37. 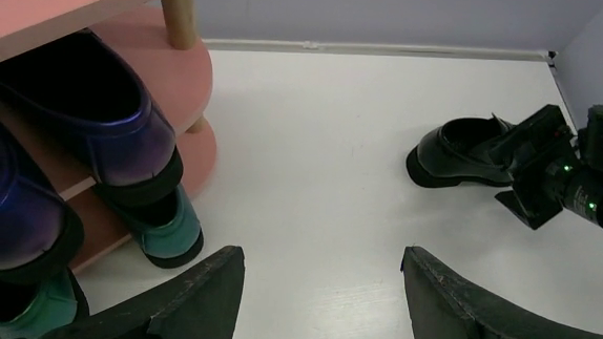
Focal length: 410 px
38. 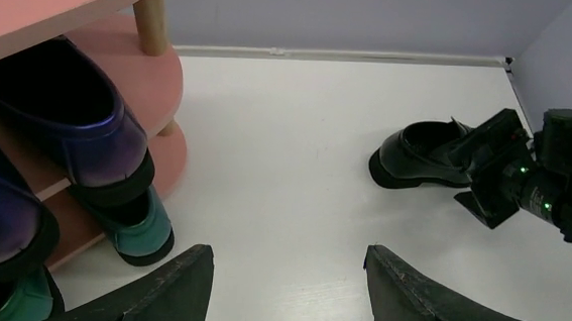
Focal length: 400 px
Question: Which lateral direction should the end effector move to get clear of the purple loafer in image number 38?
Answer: Right

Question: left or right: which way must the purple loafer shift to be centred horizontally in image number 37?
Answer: Right

